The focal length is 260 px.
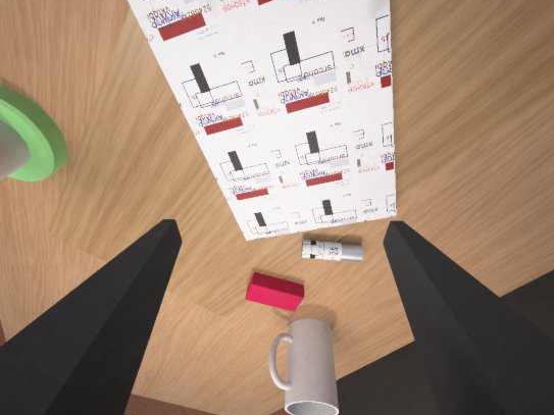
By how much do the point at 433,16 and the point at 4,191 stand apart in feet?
1.516

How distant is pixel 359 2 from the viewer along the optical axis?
0.170 meters

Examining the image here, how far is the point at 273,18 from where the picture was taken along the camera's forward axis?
0.179m

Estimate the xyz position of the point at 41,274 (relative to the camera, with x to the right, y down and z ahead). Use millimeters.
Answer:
(-366, 105, 410)

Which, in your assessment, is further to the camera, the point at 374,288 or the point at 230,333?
the point at 230,333

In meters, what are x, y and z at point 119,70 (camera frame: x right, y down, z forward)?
(-0.130, -0.113, 0.217)

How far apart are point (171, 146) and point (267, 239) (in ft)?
0.494

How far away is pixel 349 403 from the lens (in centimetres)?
68.8

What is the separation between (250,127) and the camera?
22.8 centimetres

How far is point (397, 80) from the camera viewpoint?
0.206 meters

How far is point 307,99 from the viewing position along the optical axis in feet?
0.688

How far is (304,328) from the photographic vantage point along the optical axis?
418mm

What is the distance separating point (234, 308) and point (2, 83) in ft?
1.237

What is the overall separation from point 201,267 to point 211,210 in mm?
108

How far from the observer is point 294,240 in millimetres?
321

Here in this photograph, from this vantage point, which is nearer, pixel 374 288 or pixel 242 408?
pixel 374 288
